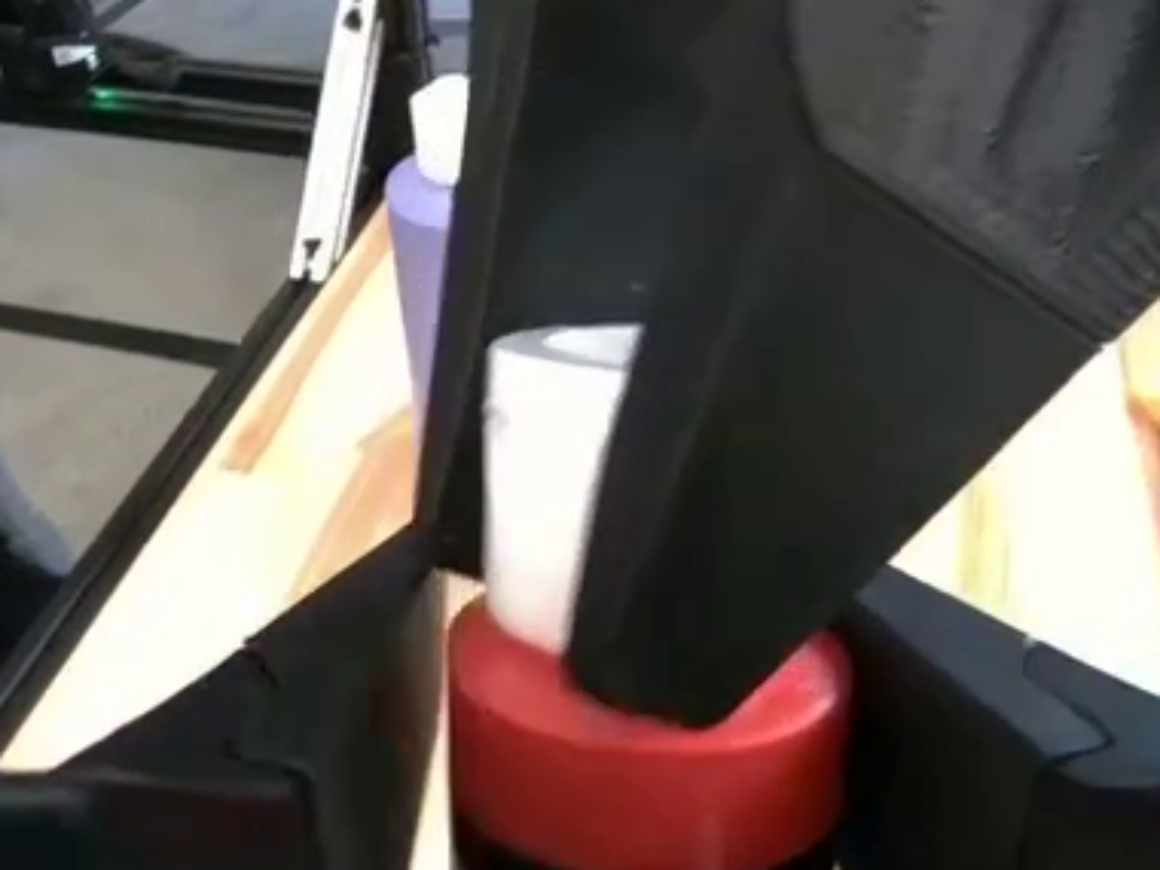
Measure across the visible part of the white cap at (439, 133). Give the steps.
Physical size ≈ 3.0 cm
Edges: (439, 77), (439, 181)
Apparent size = 181 - 77 = 104 px
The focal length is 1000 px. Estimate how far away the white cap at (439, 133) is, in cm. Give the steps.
Depth = focal length · physical size / apparent size = 1000 · 3.0 / 104 = 28.8 cm
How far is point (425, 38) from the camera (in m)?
0.52
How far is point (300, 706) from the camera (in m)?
0.07
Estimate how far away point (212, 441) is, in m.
0.42
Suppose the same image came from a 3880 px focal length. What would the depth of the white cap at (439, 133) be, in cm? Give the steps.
Depth = focal length · physical size / apparent size = 3880 · 3.0 / 104 = 111.9 cm
